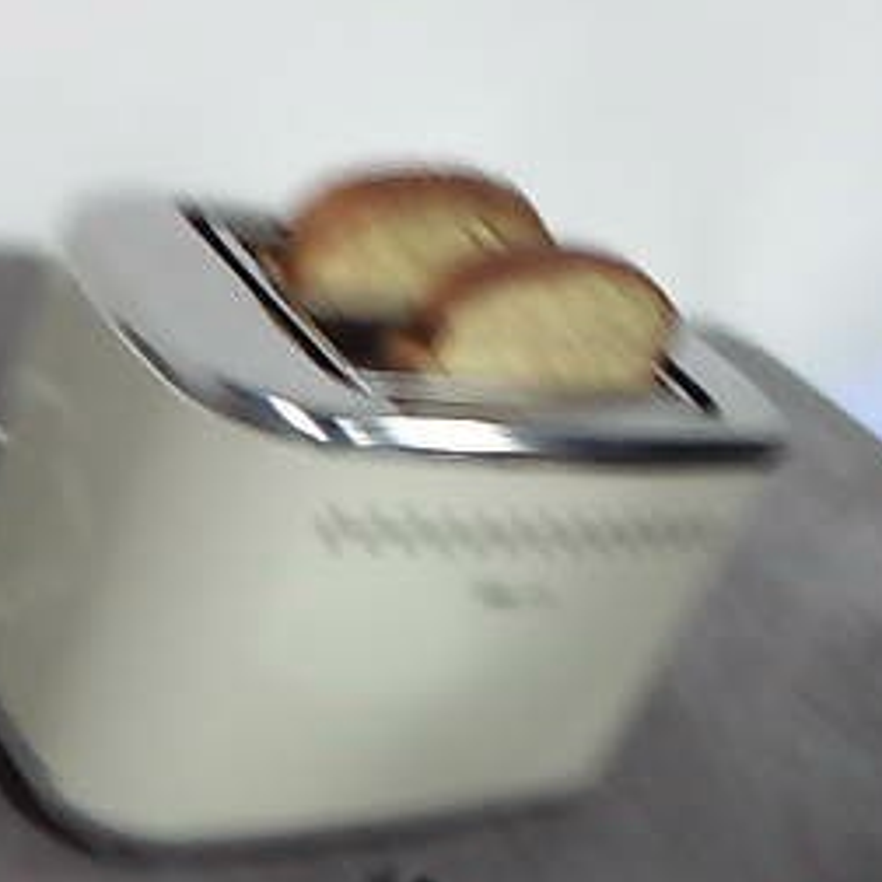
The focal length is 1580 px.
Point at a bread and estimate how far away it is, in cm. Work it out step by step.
Position in the image: (376, 243)
Edge pixels: (288, 246), (544, 246)
Apparent size = 544 - 288 = 256 px
Actual size ≈ 7.8 cm
Depth = focal length * actual size / apparent size = 1580 * 7.8 / 256 = 48.1 cm
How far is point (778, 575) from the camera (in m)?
0.90
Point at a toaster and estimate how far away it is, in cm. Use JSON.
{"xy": [281, 589], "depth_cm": 45.3}
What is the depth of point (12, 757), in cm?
54.1
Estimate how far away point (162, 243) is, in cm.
49.1
